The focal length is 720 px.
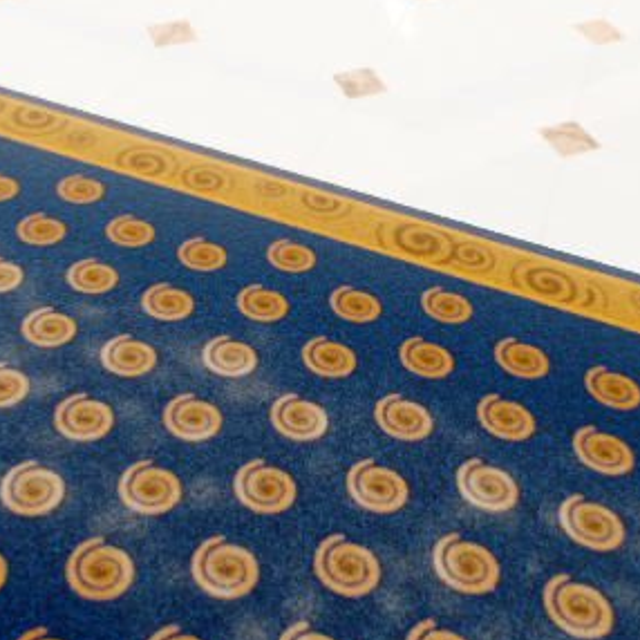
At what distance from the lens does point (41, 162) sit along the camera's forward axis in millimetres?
2194

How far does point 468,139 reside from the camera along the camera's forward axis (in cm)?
231

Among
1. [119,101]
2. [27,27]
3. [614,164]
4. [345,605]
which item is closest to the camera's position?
[345,605]

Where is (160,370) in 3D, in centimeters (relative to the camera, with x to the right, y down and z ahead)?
(-37, 11, 174)

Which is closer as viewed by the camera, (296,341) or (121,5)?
(296,341)

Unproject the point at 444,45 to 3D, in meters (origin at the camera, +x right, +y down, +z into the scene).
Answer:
(0.48, -1.06, 2.66)

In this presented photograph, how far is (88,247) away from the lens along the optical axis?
1983 mm

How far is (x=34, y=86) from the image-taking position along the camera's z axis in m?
2.44

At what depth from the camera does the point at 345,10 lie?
9.19 feet

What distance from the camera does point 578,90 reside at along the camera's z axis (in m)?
2.49

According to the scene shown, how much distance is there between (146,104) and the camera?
2.40 meters

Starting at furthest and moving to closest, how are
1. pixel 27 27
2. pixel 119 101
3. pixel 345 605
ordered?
pixel 27 27 → pixel 119 101 → pixel 345 605

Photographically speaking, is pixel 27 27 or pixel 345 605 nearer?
pixel 345 605

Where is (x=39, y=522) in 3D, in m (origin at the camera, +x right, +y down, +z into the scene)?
(-0.56, 0.40, 1.52)

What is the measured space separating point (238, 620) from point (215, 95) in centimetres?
170

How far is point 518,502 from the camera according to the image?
1540mm

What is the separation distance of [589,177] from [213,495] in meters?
1.50

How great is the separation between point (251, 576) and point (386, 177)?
1244 mm

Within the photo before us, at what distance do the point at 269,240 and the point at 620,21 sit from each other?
1885 mm

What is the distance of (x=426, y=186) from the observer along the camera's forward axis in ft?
7.10

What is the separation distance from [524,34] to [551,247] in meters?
1.17

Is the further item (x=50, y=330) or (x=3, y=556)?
(x=50, y=330)

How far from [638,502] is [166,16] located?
2.35 metres
